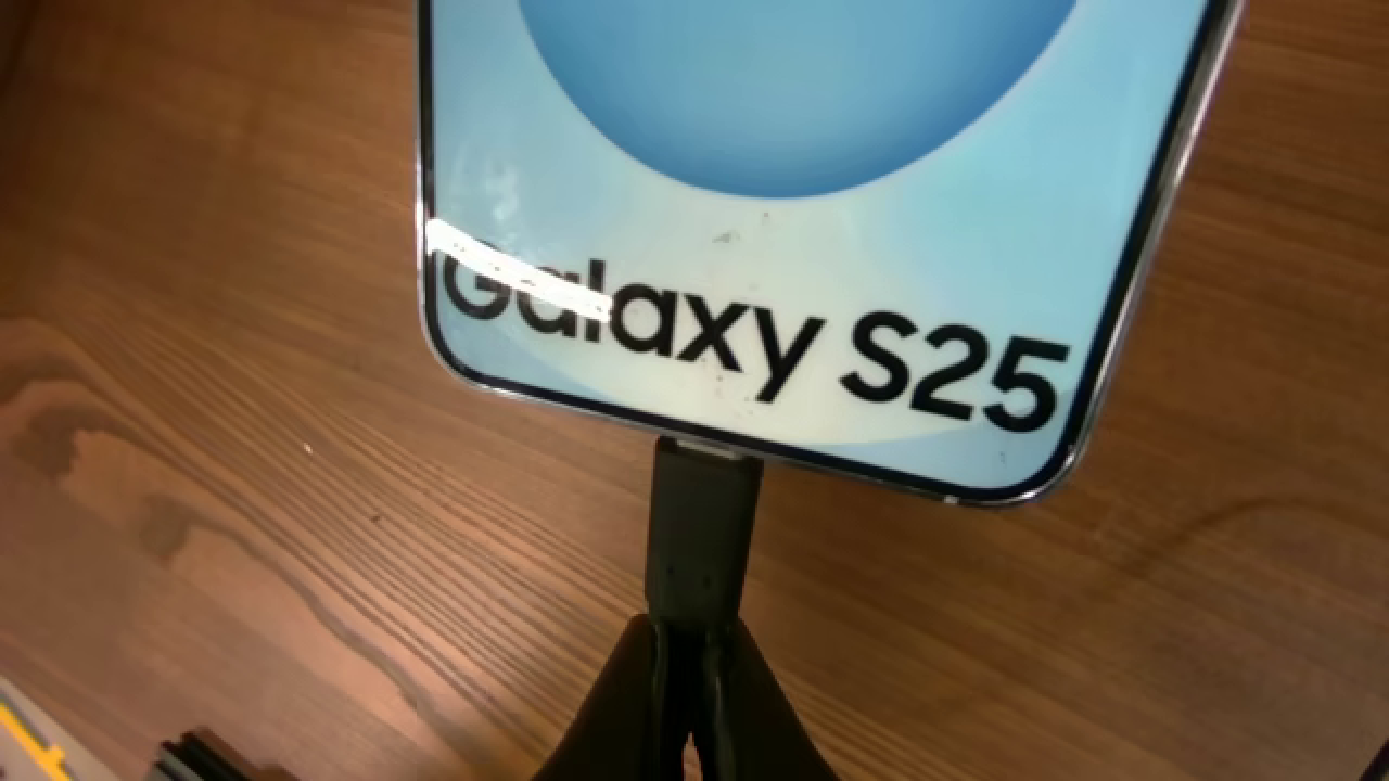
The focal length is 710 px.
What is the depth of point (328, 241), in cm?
45.1
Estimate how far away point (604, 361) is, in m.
0.07
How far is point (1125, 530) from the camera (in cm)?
30.5
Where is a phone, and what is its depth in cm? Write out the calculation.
Pixel: (793, 209)
Opposite edges: (419, 252), (1151, 252)
Span in pixels = 1151 - 419 = 732 px
True span ≈ 7.0 cm
Distance = focal length × true span / span in pixels = 710 × 7.0 / 732 = 6.8 cm
